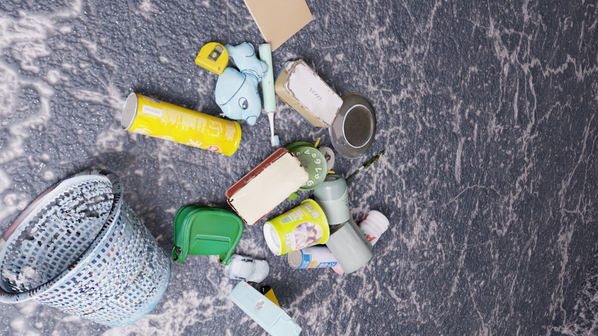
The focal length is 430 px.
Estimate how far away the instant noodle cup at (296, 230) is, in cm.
98.5
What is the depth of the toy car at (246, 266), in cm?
95.6
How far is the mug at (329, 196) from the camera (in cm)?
106.9
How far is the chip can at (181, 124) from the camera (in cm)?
80.6
